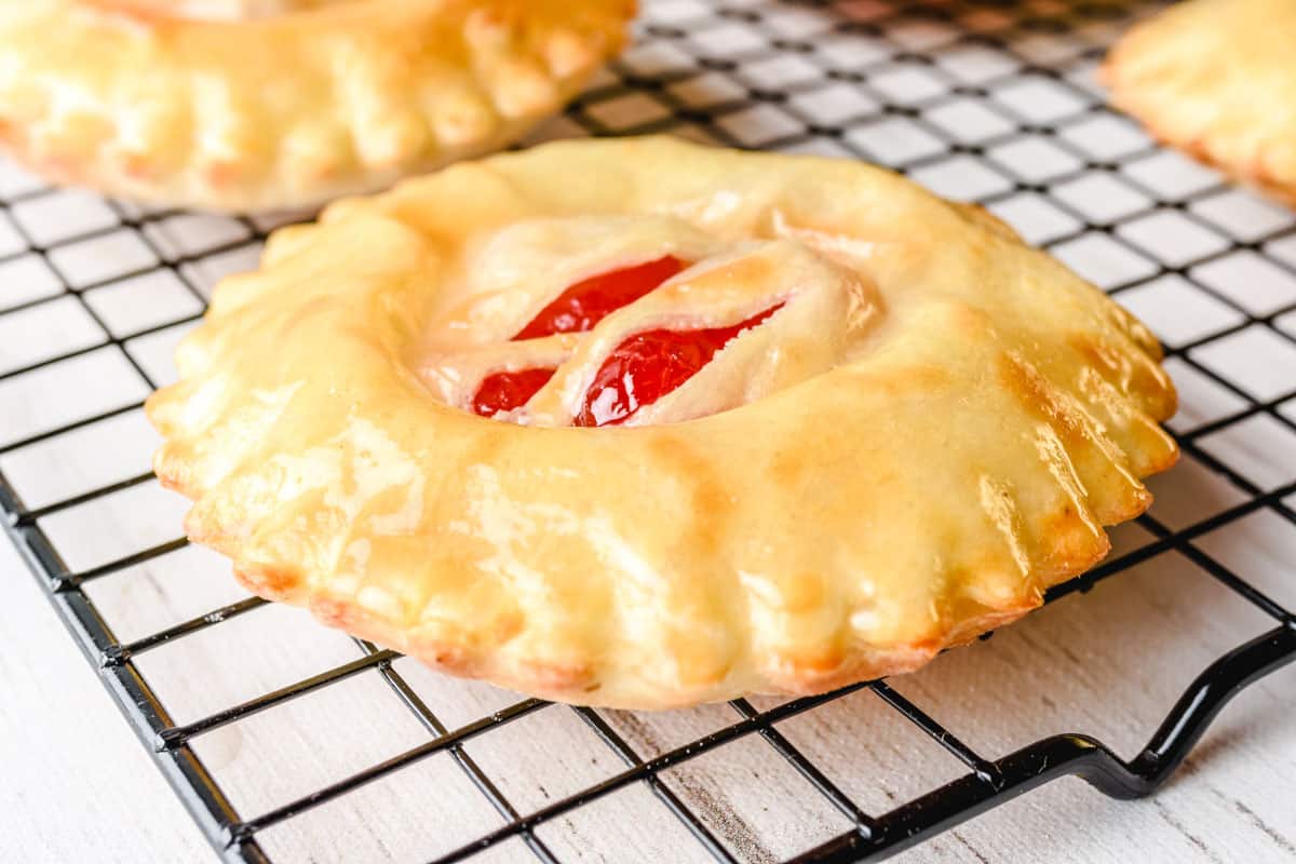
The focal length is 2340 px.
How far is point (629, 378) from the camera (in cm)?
26.6
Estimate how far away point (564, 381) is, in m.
0.267
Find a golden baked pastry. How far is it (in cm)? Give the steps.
Location: (707, 442)
Endpoints: (148, 410), (1159, 427)
Size in pixels = sqrt((1159 - 148)**2 + (427 - 410)**2) = 1011 px
Physical size ~ 11.3 cm
Depth = focal length * physical size / size in pixels = 2340 * 11.3 / 1011 = 26.2 cm
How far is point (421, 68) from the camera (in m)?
0.335
